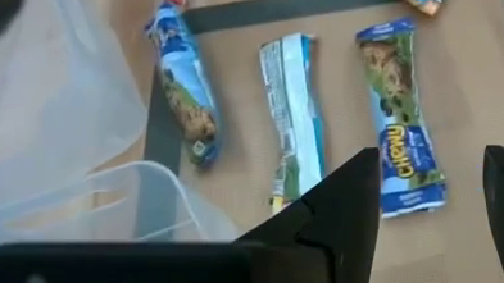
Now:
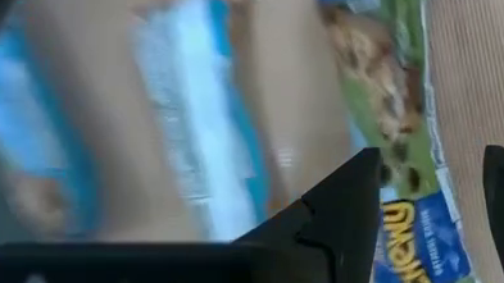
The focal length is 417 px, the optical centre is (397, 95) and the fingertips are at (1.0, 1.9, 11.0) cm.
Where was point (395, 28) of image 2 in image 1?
[396, 47]
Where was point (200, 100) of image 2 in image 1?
[292, 79]
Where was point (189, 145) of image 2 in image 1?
[282, 104]
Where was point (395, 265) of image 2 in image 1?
[393, 158]
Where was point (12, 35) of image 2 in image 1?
[200, 51]
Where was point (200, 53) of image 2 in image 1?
[294, 58]
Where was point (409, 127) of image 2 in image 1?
[402, 90]
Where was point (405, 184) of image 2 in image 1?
[400, 117]
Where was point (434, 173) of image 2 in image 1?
[416, 119]
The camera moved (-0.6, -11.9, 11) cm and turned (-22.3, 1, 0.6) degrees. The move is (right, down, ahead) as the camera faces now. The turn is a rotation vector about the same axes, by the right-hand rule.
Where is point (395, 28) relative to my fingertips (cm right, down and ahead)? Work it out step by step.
In image 1: (396, 47)
Lens distortion: small
Corrected for the turn = (396, 47) rotated by (22.3, -1, -0.6) degrees = (386, -135)
Shift in y = -135 - 28 = -163 px
Pixels from centre = -135 - 95 = -230 px
Depth = (focal length · move down - pixels from centre · move ahead) / shift = (417 · (-11.9) - (-230) · 11) / (-163) = (-4962.3 - (-2530)) / (-163) = -2432.3 / (-163) = 14.9 cm
Right of the camera = (x - centre x) · depth / focal length = (395 - 397) · 14.9 / 417 = -0.1 cm
Down from the camera = (y - centre y) · depth / focal length = (28 - 95) · 14.9 / 417 = -2.4 cm
From the fingertips = (right, down, depth) - fingertips = (-0.1, -2.4, 14.9) - (1.0, 1.9, 11.0) = (-1.1, -4.3, 3.9) cm
Between the fingers? no
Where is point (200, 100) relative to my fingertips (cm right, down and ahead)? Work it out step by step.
In image 1: (292, 79)
Lens distortion: small
Corrected for the turn = (292, 79) rotated by (22.3, -1, -0.6) degrees = (272, -94)
Shift in y = -94 - 100 = -194 px
Pixels from centre = -94 - 95 = -189 px
Depth = (focal length · move down - pixels from centre · move ahead) / shift = (417 · (-11.9) - (-189) · 11) / (-194) = (-4962.3 - (-2079)) / (-194) = -2883.3 / (-194) = 14.9 cm
Right of the camera = (x - centre x) · depth / focal length = (200 - 397) · 14.9 / 417 = -7.0 cm
Down from the camera = (y - centre y) · depth / focal length = (100 - 95) · 14.9 / 417 = 0.2 cm
From the fingertips = (right, down, depth) - fingertips = (-7.0, 0.2, 14.9) - (1.0, 1.9, 11.0) = (-8.0, -1.7, 3.9) cm
Between the fingers? no
